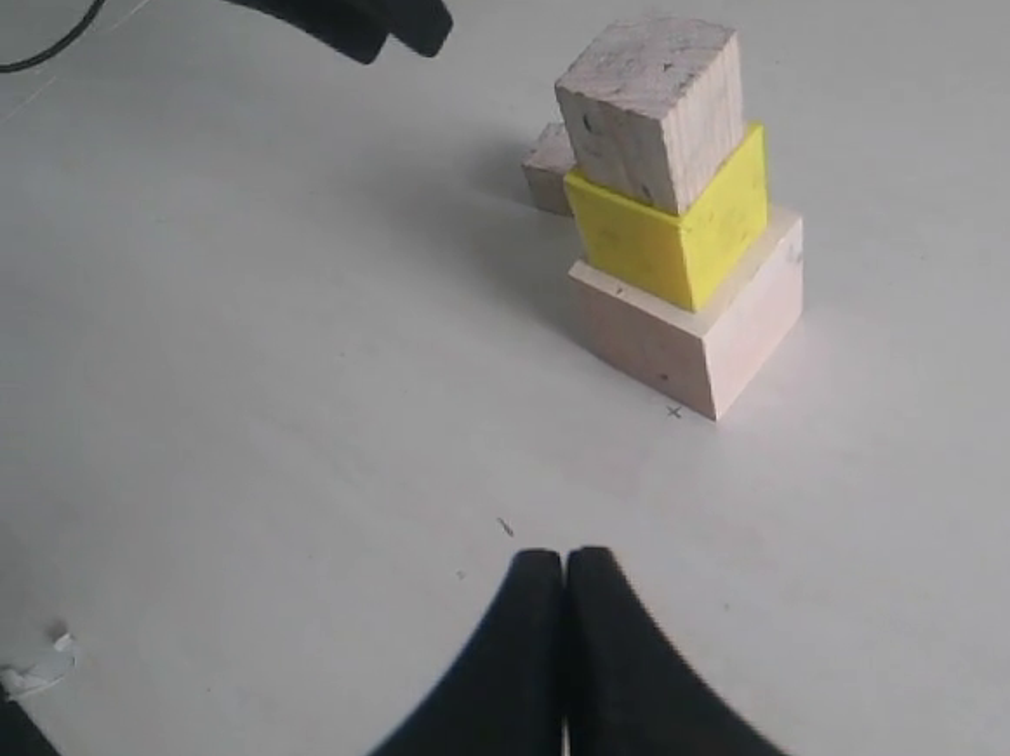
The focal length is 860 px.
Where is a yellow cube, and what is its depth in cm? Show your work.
Position in the image: (678, 259)
Opposite edges: (587, 252), (767, 206)
Apparent size = sqrt((767 - 587)^2 + (252 - 206)^2) = 186 px
Physical size: about 8.4 cm
Distance from the camera = focal length * physical size / apparent size = 860 * 8.4 / 186 = 38.8 cm
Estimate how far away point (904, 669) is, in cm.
36.3
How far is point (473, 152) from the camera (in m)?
0.596
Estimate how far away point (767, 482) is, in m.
0.420
